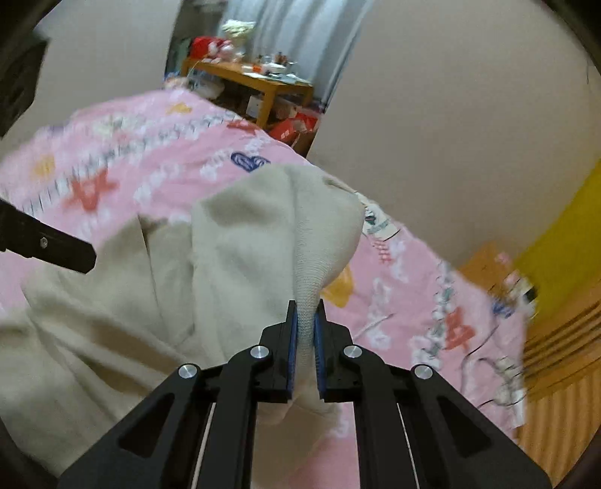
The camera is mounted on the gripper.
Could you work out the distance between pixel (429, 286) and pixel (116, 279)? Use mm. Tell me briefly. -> Measured point to point, pixel (429, 286) and pixel (116, 279) are 624 mm apart.
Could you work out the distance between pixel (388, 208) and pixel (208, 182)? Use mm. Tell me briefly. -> Measured point to point, pixel (388, 208) and pixel (208, 182) are 1180 mm apart.
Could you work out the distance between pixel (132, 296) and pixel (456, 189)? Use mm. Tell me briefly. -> Measured point to point, pixel (132, 296) and pixel (456, 189) are 1430 mm apart.
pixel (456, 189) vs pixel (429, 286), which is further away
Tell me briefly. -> Looking at pixel (456, 189) and pixel (429, 286), the one further back is pixel (456, 189).
